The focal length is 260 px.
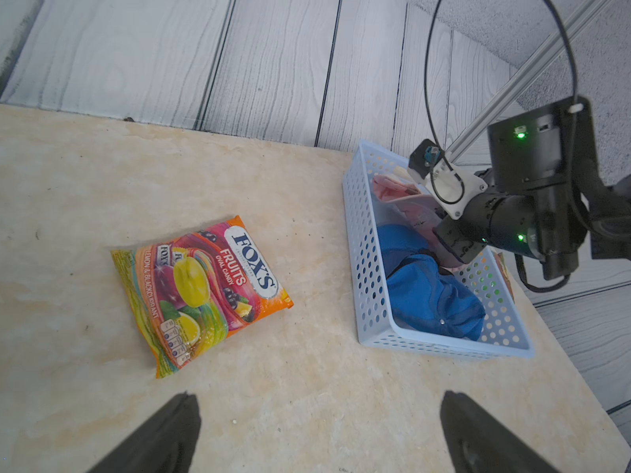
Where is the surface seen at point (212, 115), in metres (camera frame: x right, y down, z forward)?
(-0.167, -0.182, 0.436)

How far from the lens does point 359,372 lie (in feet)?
1.05

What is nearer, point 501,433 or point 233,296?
point 501,433

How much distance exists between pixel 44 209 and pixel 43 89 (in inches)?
6.04

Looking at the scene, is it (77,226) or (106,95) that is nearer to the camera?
(77,226)

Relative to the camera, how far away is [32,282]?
9.00 inches

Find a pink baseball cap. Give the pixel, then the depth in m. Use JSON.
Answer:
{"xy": [396, 192], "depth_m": 0.432}

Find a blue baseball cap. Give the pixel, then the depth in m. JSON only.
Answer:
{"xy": [428, 294], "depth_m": 0.362}

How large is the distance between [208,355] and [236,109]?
35.9 centimetres

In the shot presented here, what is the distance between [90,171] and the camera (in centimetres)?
30.6

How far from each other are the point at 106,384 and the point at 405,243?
1.344 ft

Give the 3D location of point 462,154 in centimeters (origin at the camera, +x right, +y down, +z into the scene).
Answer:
(39.8, -20.6, 73.5)

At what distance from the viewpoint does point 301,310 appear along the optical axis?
33.1 cm

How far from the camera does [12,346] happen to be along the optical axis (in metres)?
0.20

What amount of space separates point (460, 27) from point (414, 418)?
1.965ft

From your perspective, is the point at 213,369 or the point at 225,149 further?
the point at 225,149

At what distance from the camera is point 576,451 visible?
0.41m

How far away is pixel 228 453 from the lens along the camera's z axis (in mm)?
223

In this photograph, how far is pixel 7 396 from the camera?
186 mm
